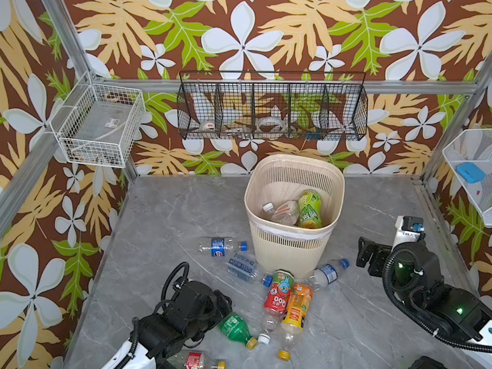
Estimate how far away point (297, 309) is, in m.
0.836
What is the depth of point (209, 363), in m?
0.796
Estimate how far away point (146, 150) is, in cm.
116.1
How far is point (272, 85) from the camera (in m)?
0.929
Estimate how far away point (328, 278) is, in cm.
89.3
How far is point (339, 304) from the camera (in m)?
0.906
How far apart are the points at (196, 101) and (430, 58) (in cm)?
70.9
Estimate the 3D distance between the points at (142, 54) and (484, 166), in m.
1.048
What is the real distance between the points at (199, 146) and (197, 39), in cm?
38.6
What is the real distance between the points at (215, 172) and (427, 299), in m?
0.936
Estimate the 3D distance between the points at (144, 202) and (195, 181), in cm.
20.4
